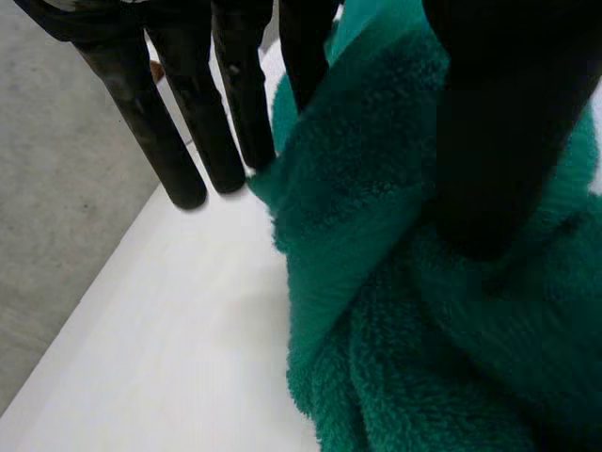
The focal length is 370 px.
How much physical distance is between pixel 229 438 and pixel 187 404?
50 millimetres

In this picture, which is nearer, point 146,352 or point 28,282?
point 146,352

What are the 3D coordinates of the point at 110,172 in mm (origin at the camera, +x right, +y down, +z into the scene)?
(-340, -100, 652)

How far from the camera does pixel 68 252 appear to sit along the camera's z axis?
58.1 cm

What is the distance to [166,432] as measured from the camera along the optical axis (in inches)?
8.58

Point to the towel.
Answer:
(395,282)

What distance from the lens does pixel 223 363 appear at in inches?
8.67

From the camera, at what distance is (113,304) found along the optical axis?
440 mm

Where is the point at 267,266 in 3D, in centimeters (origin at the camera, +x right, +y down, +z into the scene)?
(-2.3, 2.5, 25.2)

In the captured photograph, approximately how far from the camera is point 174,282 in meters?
0.35

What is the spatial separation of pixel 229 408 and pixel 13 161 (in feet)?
1.88

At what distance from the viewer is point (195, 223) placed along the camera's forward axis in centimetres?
41.0

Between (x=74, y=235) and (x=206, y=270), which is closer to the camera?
(x=206, y=270)

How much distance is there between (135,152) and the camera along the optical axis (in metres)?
0.69

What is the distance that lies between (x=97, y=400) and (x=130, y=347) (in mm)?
48

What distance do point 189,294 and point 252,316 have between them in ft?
0.34

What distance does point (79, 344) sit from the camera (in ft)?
1.44

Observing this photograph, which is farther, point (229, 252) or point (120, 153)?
point (120, 153)
